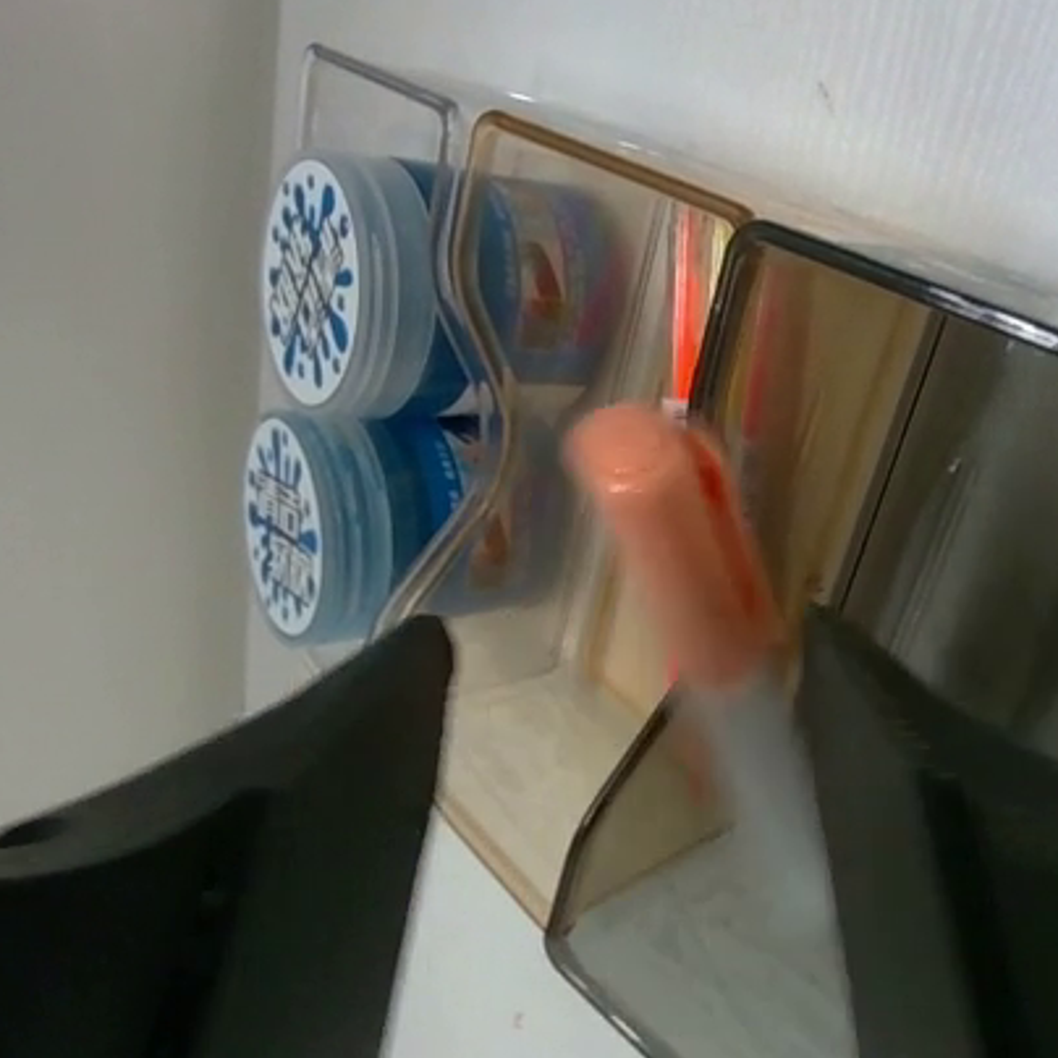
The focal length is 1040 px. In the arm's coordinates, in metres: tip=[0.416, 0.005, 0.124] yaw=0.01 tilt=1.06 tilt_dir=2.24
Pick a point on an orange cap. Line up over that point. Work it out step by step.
Orange cap: pixel (653, 477)
Spot straight below the gripper: (977, 554)
Error right in the image ~ -0.001 m
Error up in the image ~ 0.021 m
Image right, in the arm's axes = (cos(yaw), sin(yaw)) = (cos(0.01), sin(0.01)) = (1.000, 0.010)
Image up, in the arm's axes = (-sin(yaw), cos(yaw)) = (-0.010, 1.000)
Move = error right * image right + error up * image up = -0.001 * (1.000, 0.010) + 0.021 * (-0.010, 1.000) = (-0.001, 0.021) m
Goal = tip + move = (0.416, 0.005) + (-0.001, 0.021) = (0.415, 0.026) m
Distance to move = sqrt((-0.001)**2 + 0.021**2) = 0.021 m
Lined up already (within 0.02 m)? 0.021 >= 0.02, so no
